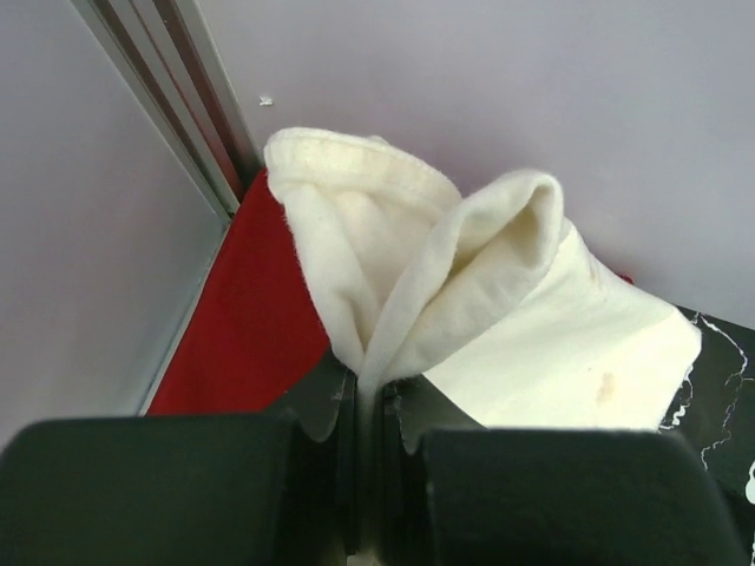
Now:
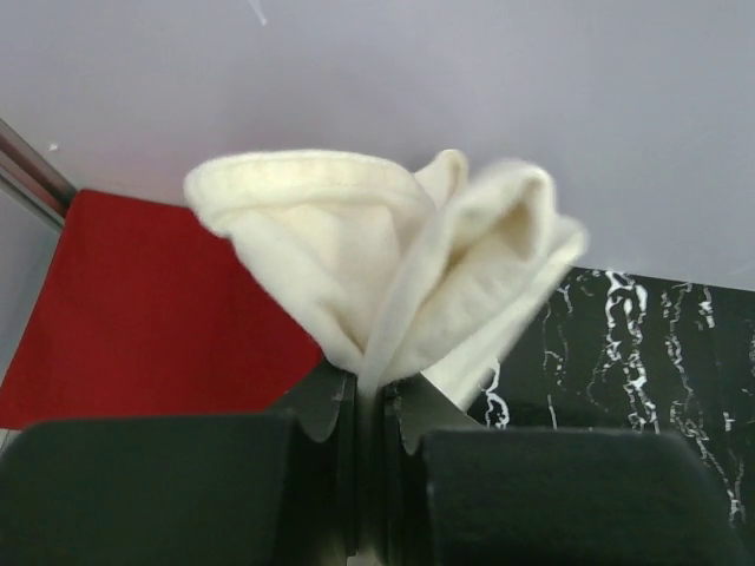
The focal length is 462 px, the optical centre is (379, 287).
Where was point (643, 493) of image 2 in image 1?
on the gripper
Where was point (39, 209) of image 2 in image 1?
[210, 184]
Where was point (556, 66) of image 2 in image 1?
out of view
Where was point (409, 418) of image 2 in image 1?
on the gripper
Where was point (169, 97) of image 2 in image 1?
[548, 52]
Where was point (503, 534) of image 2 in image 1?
on the gripper
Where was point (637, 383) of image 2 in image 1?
out of view
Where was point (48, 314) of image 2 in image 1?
[208, 343]
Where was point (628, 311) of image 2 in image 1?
out of view
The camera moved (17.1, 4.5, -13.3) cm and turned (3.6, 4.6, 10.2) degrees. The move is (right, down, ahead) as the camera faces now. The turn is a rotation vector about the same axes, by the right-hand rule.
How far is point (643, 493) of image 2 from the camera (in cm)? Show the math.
Same point in image 1: it moves with the camera, so can't triangulate
Depth ≈ 3.1 cm
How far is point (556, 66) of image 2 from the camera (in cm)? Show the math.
Same point in image 1: out of view, so can't triangulate
Depth ≈ 24.3 cm
